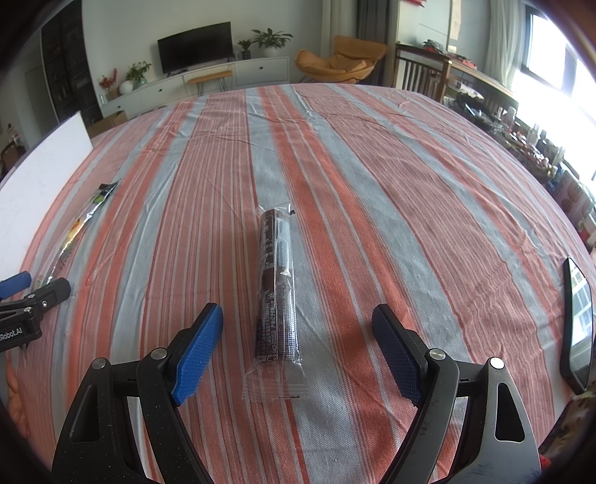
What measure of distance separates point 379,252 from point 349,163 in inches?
4.32

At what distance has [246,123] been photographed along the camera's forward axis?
0.942 ft

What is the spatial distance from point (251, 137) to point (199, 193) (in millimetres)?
112

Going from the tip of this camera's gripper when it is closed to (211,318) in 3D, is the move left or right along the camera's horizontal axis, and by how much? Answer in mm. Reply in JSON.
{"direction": "left", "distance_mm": 40}

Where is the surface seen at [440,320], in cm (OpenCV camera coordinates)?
(8.7, 4.5, 11.3)

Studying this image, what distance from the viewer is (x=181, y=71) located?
6.077ft

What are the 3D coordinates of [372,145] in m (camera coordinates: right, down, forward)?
(0.091, -0.119, 0.241)

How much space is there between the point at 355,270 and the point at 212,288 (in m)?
0.088

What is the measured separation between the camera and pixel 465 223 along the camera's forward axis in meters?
0.164

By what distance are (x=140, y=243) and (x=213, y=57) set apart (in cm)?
286.0

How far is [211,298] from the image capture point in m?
0.127

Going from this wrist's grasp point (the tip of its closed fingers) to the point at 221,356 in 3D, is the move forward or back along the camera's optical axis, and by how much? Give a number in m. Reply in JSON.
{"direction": "back", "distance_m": 0.023}

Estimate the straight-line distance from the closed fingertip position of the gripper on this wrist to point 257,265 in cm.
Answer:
3.7

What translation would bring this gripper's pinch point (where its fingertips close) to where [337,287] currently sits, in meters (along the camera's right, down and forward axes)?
(0.024, -0.013, 0.002)

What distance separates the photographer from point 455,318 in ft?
0.368

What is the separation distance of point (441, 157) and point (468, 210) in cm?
10.0

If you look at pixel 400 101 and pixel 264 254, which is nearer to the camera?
pixel 264 254

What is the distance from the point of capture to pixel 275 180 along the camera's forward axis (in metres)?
0.196

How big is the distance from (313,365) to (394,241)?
0.326 feet

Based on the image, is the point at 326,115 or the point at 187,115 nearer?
the point at 326,115

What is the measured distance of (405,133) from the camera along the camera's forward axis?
270mm

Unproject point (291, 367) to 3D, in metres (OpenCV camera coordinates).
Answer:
(-0.002, 0.060, 0.102)

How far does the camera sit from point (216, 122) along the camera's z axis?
297 millimetres

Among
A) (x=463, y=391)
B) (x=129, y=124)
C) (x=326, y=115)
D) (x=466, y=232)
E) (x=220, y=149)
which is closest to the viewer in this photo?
(x=463, y=391)

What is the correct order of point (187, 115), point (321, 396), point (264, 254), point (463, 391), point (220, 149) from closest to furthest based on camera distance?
point (463, 391) → point (321, 396) → point (264, 254) → point (220, 149) → point (187, 115)

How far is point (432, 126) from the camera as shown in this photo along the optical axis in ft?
1.012
